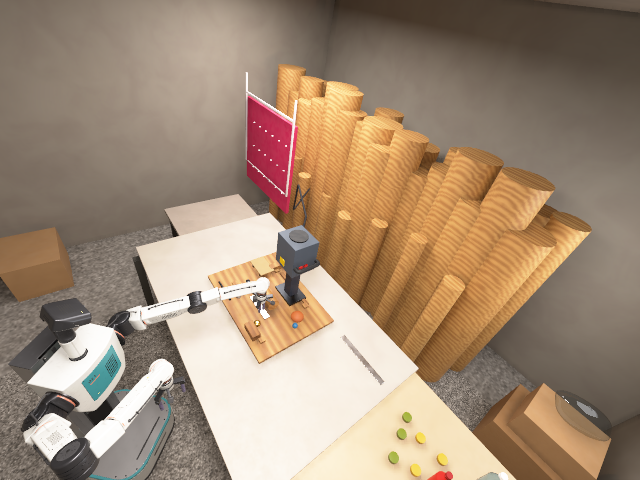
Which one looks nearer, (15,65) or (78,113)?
(15,65)

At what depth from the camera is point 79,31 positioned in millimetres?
2459

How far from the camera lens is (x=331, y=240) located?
341.4 cm

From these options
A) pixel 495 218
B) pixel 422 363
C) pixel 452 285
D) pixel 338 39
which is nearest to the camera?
pixel 495 218

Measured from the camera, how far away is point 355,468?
61.98 inches

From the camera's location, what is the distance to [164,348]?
2.654 m

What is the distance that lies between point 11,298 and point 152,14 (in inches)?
116.82

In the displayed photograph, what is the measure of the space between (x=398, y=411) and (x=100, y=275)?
321.7cm

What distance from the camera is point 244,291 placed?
1.768 m

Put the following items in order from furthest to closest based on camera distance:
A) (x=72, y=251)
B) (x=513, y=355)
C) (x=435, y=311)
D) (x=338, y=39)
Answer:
(x=338, y=39) > (x=72, y=251) > (x=513, y=355) > (x=435, y=311)

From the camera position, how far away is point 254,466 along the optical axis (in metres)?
1.503

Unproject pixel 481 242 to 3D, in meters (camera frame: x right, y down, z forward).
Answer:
(1.091, 0.017, 1.982)

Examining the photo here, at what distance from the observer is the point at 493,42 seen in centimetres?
244.0

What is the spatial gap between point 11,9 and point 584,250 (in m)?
4.776

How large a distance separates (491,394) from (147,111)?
14.709ft

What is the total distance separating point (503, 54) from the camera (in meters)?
2.409

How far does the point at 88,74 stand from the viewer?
8.678 feet

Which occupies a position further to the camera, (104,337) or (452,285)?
(452,285)

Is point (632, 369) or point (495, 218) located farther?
point (632, 369)

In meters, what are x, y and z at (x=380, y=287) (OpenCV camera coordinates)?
(0.639, 0.501, 3.096)

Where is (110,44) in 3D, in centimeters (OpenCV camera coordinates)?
(-187.0, -174.5, 261.8)

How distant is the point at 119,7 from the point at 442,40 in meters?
2.881

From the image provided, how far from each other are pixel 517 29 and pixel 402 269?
6.834 feet
